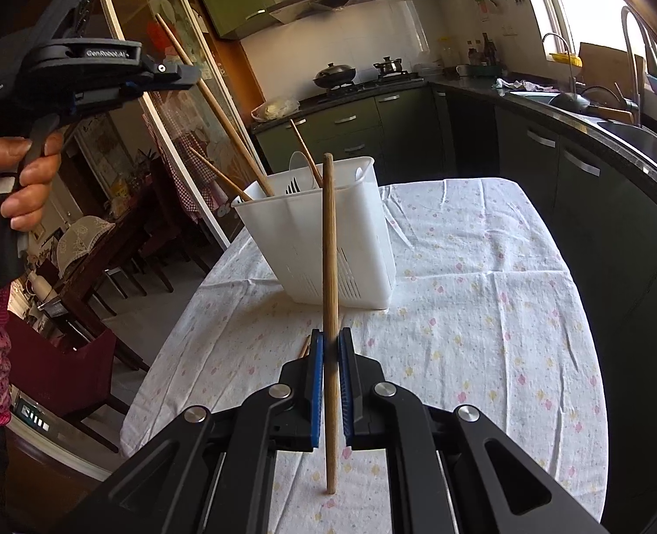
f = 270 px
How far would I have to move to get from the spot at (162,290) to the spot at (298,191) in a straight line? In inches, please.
91.5 in.
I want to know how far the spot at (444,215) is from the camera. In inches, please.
15.6 in.
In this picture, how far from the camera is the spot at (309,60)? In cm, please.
176.7 cm.
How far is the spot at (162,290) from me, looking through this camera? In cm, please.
207.5 cm.
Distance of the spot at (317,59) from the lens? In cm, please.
175.8 cm.
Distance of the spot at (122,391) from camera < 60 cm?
No.
